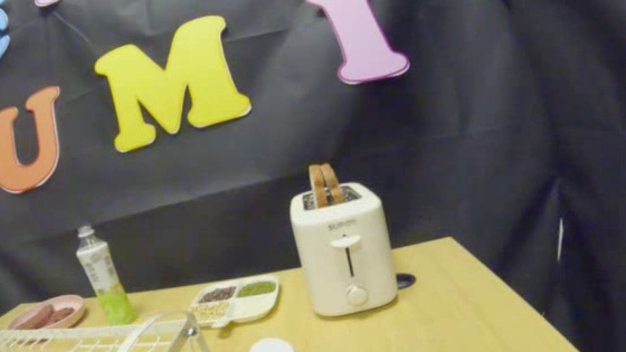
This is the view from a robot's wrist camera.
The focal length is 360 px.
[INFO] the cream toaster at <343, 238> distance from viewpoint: 46.2 centimetres
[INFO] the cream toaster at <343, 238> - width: 12.3 centimetres
